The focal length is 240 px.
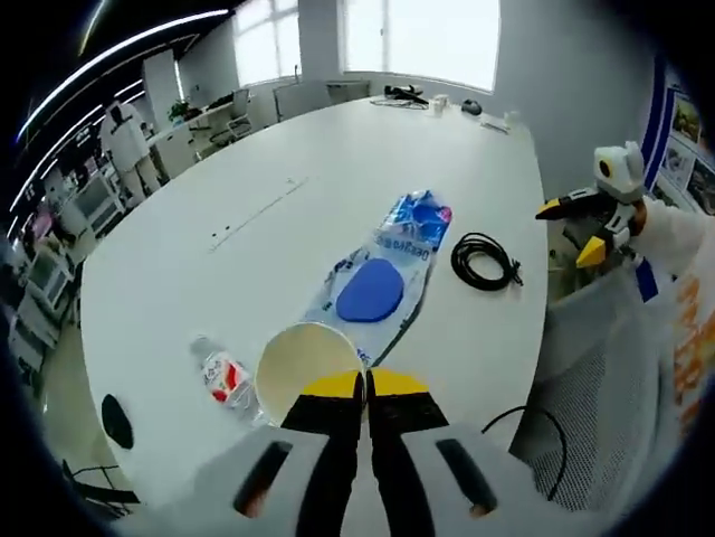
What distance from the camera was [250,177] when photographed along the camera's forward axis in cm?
57.6

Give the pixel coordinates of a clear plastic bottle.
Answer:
(222, 375)

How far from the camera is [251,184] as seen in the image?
0.55 m

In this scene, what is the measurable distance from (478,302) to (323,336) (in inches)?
10.50

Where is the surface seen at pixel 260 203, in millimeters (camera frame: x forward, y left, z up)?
(484, 236, 144)

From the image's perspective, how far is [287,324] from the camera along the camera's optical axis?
0.973ft

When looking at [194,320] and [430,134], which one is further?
[430,134]

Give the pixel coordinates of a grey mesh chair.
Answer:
(592, 380)

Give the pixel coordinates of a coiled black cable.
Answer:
(484, 261)

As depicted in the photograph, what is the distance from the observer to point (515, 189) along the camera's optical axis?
0.54 meters

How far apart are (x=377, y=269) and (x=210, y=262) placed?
0.30 meters

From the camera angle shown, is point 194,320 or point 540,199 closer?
point 194,320

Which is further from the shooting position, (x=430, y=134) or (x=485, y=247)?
(x=430, y=134)

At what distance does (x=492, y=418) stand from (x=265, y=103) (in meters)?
3.62

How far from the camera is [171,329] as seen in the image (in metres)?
0.28

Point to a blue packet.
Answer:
[418, 215]

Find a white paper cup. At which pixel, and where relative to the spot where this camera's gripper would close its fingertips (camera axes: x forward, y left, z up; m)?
(302,360), offset (0.005, 0.035, -0.005)

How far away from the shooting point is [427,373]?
255 mm

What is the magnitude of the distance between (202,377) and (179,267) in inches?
11.13

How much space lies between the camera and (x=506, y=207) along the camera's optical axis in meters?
0.48

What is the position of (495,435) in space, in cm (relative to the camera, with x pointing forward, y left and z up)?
(19.3, -15.4, -19.9)

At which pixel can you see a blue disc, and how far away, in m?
(373, 289), 0.318 m

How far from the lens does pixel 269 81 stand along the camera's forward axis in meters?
2.62
